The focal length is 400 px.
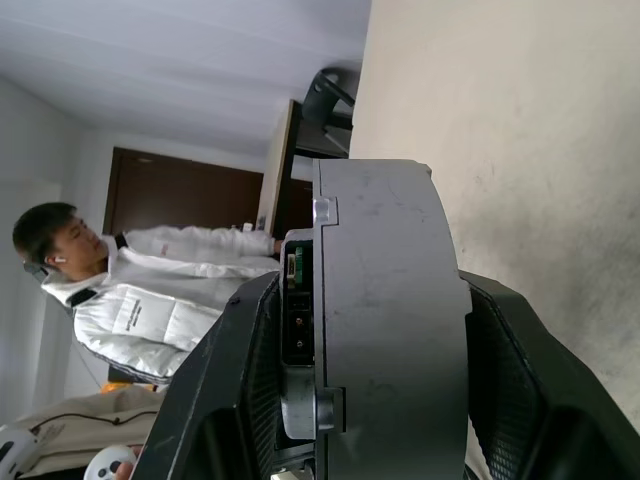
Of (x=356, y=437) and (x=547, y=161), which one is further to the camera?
(x=547, y=161)

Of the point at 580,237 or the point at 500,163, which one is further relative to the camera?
the point at 500,163

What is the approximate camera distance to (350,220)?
82mm

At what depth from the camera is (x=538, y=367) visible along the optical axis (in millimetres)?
61

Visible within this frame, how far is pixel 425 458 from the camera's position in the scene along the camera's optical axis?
2.73 inches

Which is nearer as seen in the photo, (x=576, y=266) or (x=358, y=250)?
(x=358, y=250)

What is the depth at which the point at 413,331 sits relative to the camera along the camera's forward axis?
0.071 m

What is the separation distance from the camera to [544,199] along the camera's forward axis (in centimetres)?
23.2

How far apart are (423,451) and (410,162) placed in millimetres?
63

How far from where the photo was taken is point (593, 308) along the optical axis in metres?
0.189

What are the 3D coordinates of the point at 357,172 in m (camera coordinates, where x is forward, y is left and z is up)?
(0.093, -0.010, 0.016)

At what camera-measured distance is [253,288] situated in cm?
8.3

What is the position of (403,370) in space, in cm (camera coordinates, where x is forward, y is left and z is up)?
(7.0, -1.6, -2.3)

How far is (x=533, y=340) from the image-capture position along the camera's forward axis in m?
0.065

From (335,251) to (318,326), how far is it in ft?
0.050

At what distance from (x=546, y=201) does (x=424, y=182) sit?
0.586 feet

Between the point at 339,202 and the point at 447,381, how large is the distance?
0.041 metres

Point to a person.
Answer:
(119,291)
